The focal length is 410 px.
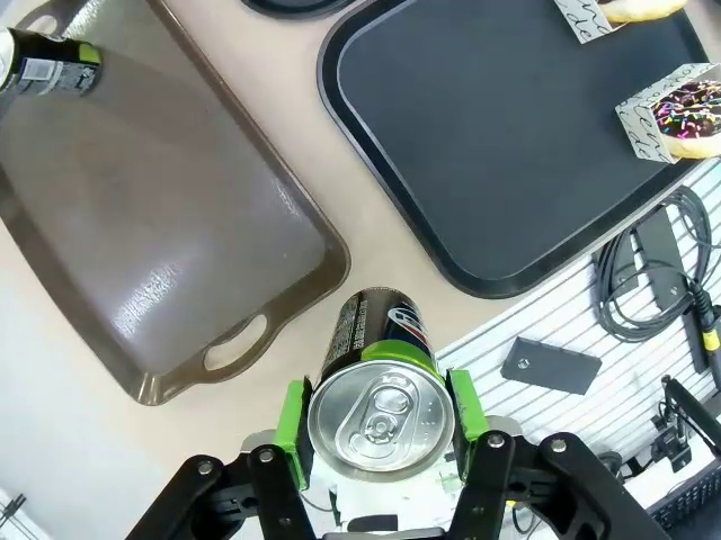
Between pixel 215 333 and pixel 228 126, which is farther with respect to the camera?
pixel 215 333

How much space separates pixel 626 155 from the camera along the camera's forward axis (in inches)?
11.93

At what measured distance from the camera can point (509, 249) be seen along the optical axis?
338 mm

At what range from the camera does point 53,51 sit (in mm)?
216

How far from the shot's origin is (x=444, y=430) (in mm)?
129

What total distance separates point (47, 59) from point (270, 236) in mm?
243

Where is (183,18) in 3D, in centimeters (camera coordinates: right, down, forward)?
(-15.2, -22.0, 27.8)

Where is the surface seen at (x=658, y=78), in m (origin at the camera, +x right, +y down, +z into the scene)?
(0.276, -0.183, 0.274)

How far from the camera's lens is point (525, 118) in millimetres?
300

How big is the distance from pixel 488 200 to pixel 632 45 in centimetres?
20.8

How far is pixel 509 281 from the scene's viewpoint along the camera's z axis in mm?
345

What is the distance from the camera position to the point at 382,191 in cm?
32.8

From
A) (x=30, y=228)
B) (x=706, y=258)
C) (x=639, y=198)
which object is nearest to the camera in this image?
(x=639, y=198)

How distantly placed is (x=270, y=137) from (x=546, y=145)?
229 millimetres

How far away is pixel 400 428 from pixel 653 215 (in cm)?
52.5

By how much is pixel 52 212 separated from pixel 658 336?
0.842m

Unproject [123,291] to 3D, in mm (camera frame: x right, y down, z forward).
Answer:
(-236, 16, 361)

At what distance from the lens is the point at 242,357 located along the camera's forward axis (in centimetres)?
34.9

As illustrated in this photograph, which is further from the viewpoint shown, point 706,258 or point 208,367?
point 706,258

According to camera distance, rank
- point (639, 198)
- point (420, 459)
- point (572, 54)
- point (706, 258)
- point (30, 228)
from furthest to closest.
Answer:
1. point (706, 258)
2. point (30, 228)
3. point (639, 198)
4. point (572, 54)
5. point (420, 459)

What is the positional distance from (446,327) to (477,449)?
0.883 feet

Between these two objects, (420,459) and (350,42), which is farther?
(350,42)

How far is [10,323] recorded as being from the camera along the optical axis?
389 mm
